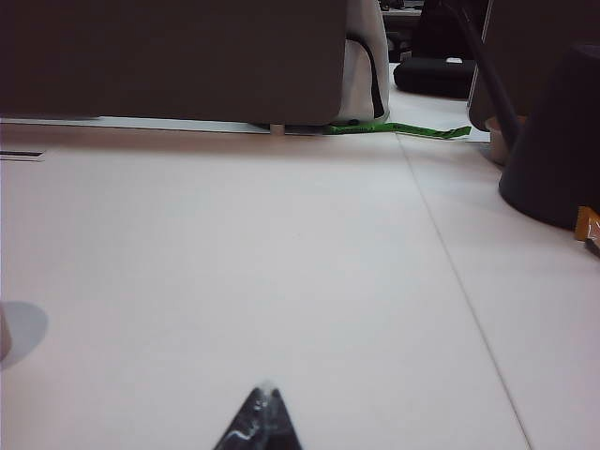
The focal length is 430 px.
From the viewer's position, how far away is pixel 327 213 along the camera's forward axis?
0.476 metres

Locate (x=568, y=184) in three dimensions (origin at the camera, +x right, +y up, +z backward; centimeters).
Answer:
(27.5, 4.1, -44.8)

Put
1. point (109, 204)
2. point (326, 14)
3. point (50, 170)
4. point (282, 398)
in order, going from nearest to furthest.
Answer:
point (282, 398), point (109, 204), point (50, 170), point (326, 14)

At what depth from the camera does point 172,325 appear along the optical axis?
318mm

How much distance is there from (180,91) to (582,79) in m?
0.533

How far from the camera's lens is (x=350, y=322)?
32.7cm

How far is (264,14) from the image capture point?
60.7cm

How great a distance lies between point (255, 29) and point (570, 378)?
1.852 feet

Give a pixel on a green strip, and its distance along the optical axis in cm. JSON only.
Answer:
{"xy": [398, 129], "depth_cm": 73.4}

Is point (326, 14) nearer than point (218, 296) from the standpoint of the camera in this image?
No

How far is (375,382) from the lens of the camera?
0.914 ft

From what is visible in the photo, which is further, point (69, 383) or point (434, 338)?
point (434, 338)

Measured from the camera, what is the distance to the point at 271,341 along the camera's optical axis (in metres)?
0.306

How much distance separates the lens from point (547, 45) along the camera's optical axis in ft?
1.976

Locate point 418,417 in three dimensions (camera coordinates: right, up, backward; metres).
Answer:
(0.068, -0.116, -0.257)

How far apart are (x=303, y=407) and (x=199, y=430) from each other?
0.062m

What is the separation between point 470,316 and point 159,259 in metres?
0.271

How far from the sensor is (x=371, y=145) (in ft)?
2.200
